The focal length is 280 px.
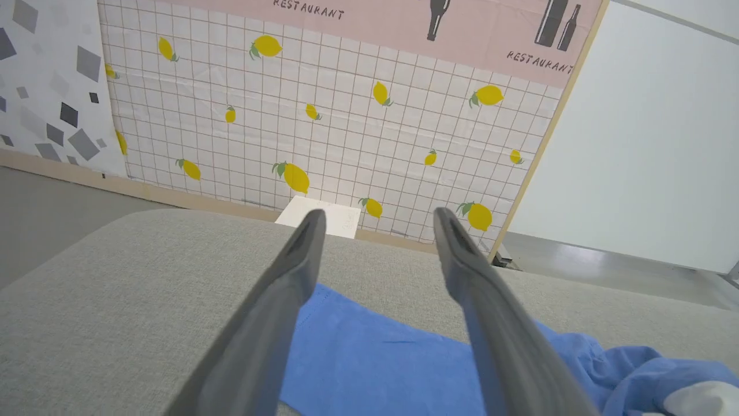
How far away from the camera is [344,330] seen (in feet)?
0.841

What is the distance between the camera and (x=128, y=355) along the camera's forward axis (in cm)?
20.5

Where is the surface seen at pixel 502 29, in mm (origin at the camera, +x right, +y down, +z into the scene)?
(332, -416, 686)

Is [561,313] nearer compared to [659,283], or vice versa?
[561,313]

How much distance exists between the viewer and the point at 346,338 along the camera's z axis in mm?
249

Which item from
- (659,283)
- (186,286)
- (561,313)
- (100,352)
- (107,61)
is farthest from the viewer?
(659,283)

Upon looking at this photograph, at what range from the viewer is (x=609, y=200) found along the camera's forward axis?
104.3 cm

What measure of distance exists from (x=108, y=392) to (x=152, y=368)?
0.027m

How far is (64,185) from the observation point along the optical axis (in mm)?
982

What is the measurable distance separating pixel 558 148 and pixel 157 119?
1314 mm

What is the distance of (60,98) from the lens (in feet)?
2.732

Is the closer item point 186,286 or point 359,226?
point 186,286

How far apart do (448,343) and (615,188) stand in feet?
3.765

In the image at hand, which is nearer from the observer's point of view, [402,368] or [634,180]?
[402,368]

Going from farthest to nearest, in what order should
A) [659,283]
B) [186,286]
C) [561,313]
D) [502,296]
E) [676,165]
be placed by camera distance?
1. [659,283]
2. [676,165]
3. [561,313]
4. [186,286]
5. [502,296]

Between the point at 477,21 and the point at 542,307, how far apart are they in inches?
26.13

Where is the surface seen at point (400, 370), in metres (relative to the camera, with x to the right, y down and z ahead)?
(0.027, 0.142, 0.231)

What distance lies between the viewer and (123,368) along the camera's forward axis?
196mm

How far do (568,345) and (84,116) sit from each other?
1301 mm

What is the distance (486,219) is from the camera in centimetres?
91.1

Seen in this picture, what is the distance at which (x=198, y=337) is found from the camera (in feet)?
0.746

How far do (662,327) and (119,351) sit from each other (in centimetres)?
59.3

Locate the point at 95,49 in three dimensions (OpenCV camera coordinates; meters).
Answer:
(-0.769, -0.421, 0.762)
